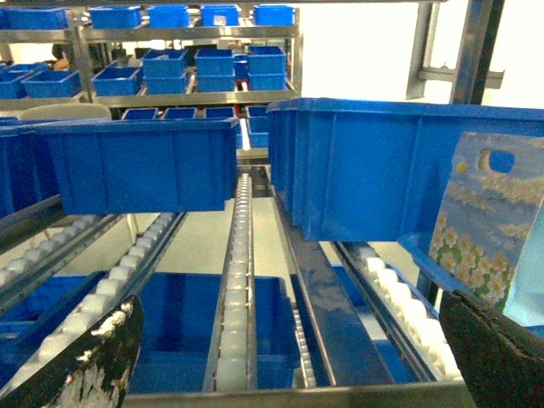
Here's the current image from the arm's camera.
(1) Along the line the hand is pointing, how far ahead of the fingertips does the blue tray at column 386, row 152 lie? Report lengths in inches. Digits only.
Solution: 13.0
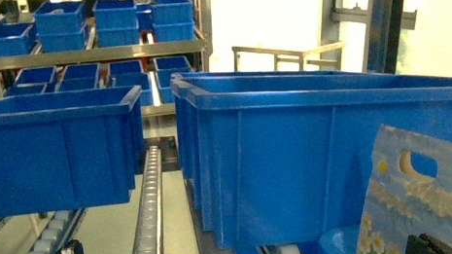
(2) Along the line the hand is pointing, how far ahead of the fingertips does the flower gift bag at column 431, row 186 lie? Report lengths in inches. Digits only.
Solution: 6.6
